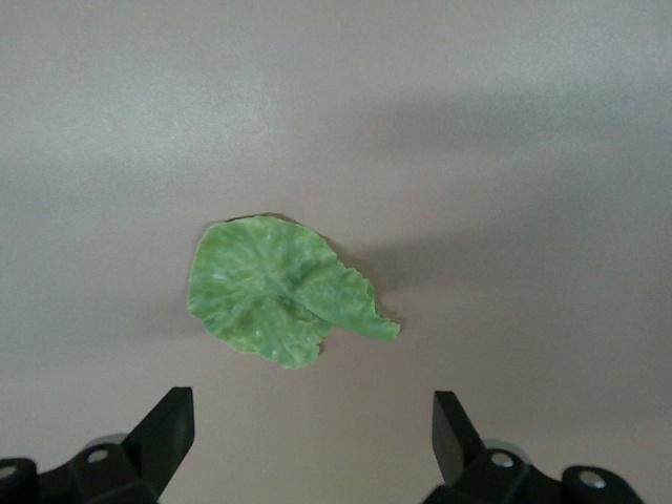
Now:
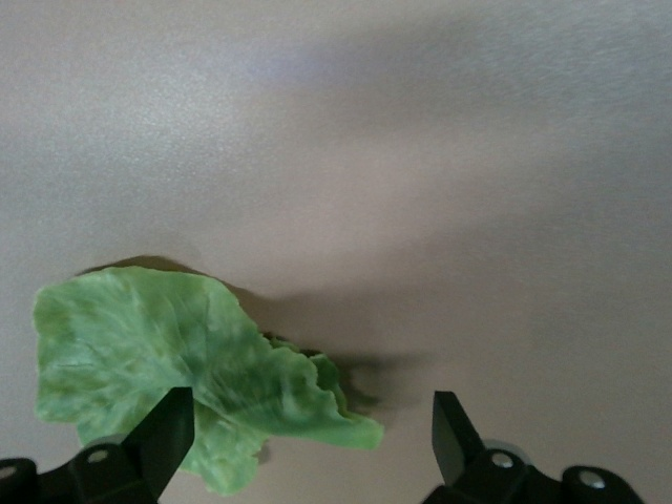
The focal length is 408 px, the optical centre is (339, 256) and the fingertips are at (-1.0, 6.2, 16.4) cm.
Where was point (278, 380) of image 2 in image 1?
[344, 289]
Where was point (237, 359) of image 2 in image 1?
[322, 275]
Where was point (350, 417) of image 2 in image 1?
[381, 317]
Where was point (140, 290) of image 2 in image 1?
[271, 230]
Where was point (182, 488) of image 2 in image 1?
[264, 368]
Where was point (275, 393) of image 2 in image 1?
[341, 298]
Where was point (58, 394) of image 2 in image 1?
[202, 295]
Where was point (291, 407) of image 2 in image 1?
[349, 307]
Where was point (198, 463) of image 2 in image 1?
[279, 350]
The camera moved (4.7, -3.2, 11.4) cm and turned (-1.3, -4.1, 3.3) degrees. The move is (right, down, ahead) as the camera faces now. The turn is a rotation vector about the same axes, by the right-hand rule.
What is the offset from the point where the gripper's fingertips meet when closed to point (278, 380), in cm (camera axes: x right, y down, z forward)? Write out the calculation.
Same point in image 1: (344, 289)
Lens distortion: small
Corrected for the turn = (344, 289) rotated by (1.3, 4.1, -3.3) degrees = (375, 279)
Disparity in y = 279 - 380 = -101 px
Pixels from centre = 279 - 256 = 23 px
Depth = (focal length * move down - pixels from centre * move ahead) / disparity = (408 * (-3.2) - 23 * 11.4) / (-101) = (-1305.6 - 262.2) / (-101) = -1567.8 / (-101) = 15.5 cm
Right of the camera = (x - centre x) * depth / focal length = (278 - 339) * 15.5 / 408 = -2.3 cm
Down from the camera = (y - centre y) * depth / focal length = (380 - 256) * 15.5 / 408 = 4.7 cm
Offset = (right, down, depth) - fingertips = (-2.3, 4.7, 15.5) - (-1.0, 6.2, 16.4) = (-1.3, -1.5, -0.9) cm
Between the fingers? maybe
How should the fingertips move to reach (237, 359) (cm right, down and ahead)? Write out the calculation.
Same point in image 1: (322, 275)
Lens distortion: small
Corrected for the turn = (322, 275) rotated by (1.3, 4.1, -3.3) degrees = (352, 266)
Disparity in x = 352 - 237 = 115 px
Pixels from centre = 352 - 339 = 13 px
Depth = (focal length * move right - pixels from centre * move ahead) / disparity = (408 * 4.7 - 13 * 11.4) / 115 = (1917.6 - 148.2) / 115 = 1769.4 / 115 = 15.4 cm
Right of the camera = (x - centre x) * depth / focal length = (237 - 339) * 15.4 / 408 = -3.9 cm
Down from the camera = (y - centre y) * depth / focal length = (359 - 256) * 15.4 / 408 = 3.9 cm
Offset = (right, down, depth) - fingertips = (-3.9, 3.9, 15.4) - (-1.0, 6.2, 16.4) = (-2.9, -2.3, -1.0) cm
Between the fingers? no
